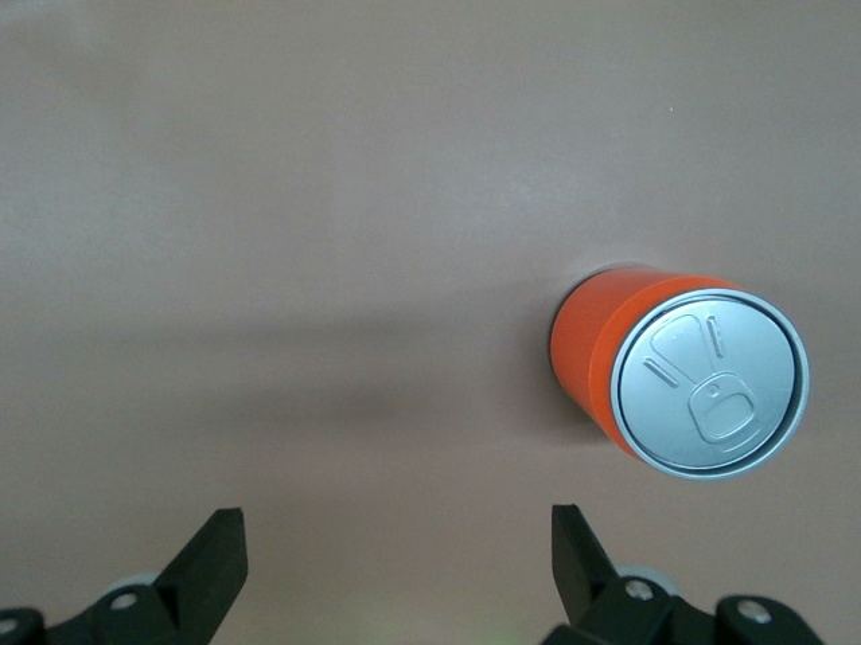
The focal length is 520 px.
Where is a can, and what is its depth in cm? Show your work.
Position in the image: (689, 368)
Edge pixels: (631, 455), (724, 281)
Apparent span = √((724 - 631)² + (455 - 281)²) = 197 px
Real span ≈ 16.4 cm
Distance = focal length · real span / apparent span = 520 · 16.4 / 197 = 43.3 cm
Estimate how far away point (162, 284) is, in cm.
63.5
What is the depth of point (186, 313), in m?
0.641
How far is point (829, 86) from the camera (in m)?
0.588
